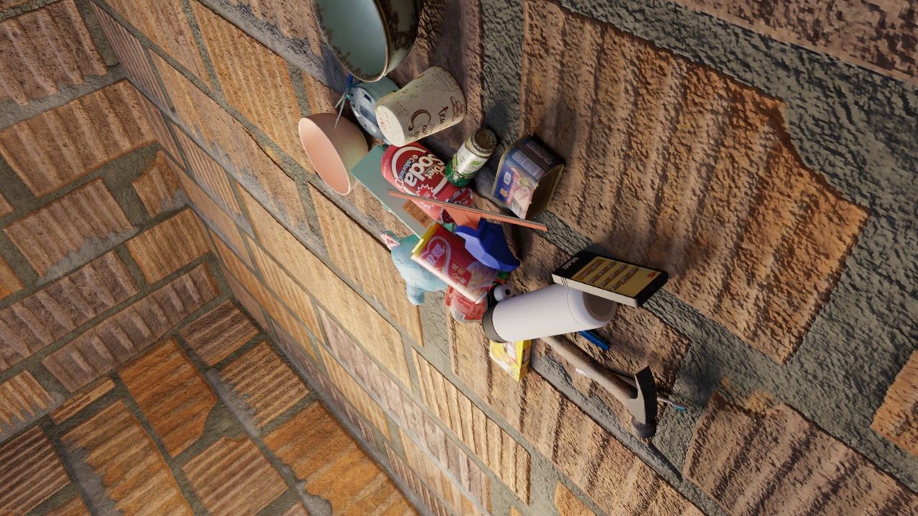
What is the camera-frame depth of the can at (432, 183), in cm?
98.4
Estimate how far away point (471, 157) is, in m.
0.865
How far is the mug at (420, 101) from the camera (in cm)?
87.8
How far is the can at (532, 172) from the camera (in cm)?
80.4
